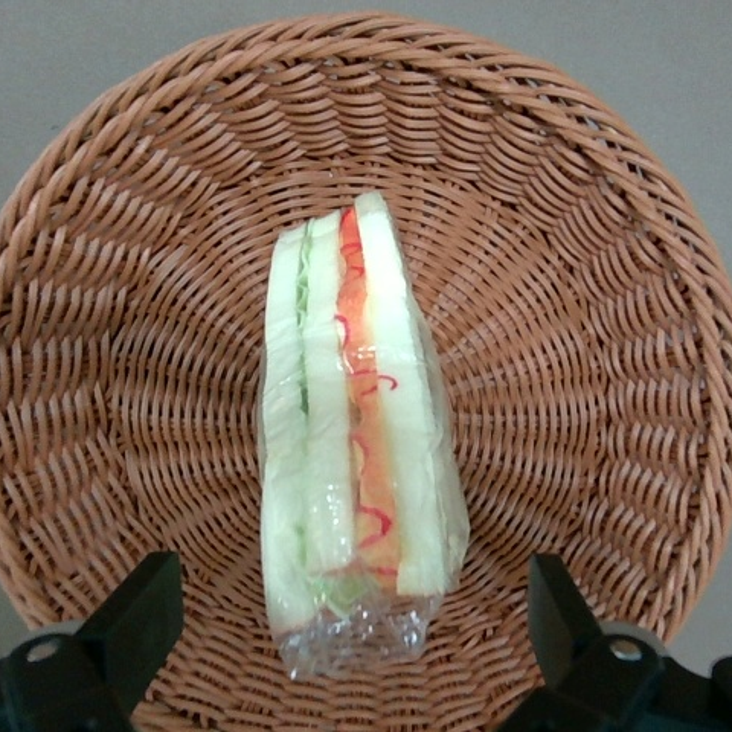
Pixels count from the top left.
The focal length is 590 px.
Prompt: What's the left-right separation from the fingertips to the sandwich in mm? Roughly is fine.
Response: Probably 3 mm left.

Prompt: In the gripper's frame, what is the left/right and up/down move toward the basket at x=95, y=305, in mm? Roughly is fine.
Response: It's 114 mm left and 66 mm up.

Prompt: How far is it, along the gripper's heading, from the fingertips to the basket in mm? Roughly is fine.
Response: 90 mm from the fingertips.

